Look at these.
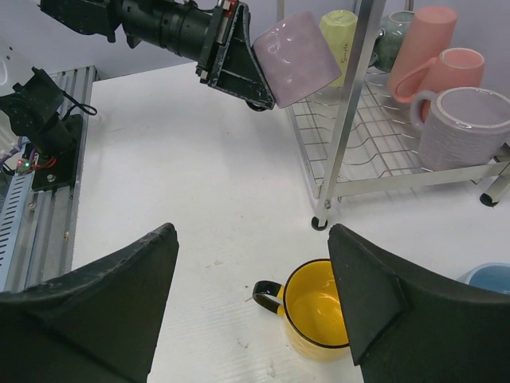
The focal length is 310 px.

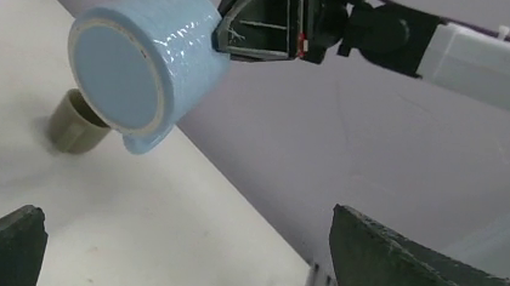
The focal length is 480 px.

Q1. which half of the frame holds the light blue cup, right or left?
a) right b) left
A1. b) left

